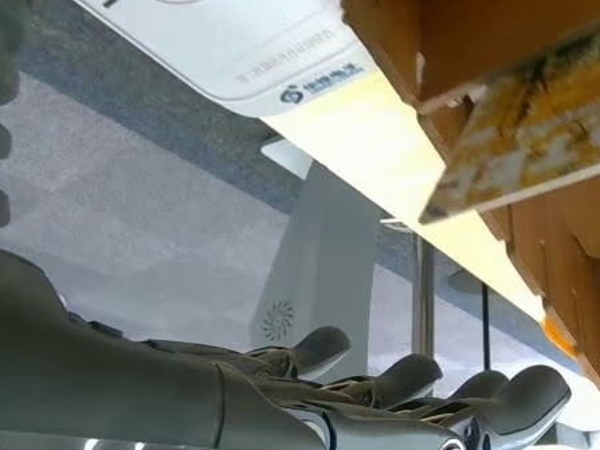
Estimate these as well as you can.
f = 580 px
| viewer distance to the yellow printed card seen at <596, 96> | 9.7 cm. |
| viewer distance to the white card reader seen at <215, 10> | 19.8 cm. |
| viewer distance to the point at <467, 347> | 316.9 cm. |
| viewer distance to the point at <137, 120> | 166.4 cm. |
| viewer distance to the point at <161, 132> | 169.9 cm. |
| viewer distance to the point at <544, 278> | 17.8 cm. |
